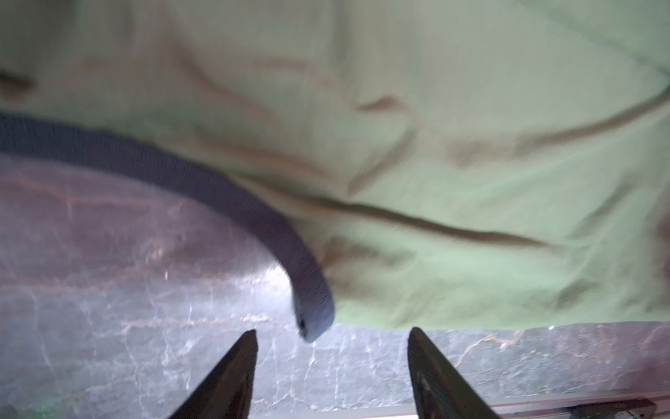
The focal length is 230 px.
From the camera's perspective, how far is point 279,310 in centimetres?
15.0

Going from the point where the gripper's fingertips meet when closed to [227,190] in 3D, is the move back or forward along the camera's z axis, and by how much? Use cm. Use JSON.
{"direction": "forward", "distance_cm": 3.3}

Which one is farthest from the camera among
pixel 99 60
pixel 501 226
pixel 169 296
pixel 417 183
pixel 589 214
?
pixel 589 214

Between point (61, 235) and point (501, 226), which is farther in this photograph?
point (501, 226)

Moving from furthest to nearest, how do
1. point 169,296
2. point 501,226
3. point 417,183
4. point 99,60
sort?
point 501,226 → point 417,183 → point 169,296 → point 99,60

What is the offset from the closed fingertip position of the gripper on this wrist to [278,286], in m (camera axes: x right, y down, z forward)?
(-0.033, -0.005, 0.053)

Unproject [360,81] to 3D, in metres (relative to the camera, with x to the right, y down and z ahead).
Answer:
(0.016, -0.068, 0.136)

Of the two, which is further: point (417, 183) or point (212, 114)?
point (417, 183)

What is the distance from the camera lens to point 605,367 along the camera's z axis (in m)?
0.299

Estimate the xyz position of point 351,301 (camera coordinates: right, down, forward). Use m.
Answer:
(0.013, 0.061, 0.165)

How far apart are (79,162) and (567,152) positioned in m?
0.322

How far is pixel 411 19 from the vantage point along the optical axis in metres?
0.138

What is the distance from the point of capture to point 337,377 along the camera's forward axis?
174 mm

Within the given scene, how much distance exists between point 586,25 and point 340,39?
19.8 cm

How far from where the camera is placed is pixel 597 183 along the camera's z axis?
8.36 inches

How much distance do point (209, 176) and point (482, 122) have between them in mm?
178

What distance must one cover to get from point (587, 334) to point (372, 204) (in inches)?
12.70

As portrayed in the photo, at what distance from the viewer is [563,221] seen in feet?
0.676

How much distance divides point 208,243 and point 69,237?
60 mm

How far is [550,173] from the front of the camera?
0.191 m

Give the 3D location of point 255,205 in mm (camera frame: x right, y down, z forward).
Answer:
(-43, -2, 133)

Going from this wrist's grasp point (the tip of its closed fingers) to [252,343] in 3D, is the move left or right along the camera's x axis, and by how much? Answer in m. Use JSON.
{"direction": "left", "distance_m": 0.030}

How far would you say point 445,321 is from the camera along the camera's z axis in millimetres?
191

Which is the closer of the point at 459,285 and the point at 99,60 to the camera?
the point at 99,60

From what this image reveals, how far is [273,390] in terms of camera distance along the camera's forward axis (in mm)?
160

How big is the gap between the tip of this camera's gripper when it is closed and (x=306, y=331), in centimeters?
6.9

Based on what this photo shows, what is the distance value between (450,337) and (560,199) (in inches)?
5.69
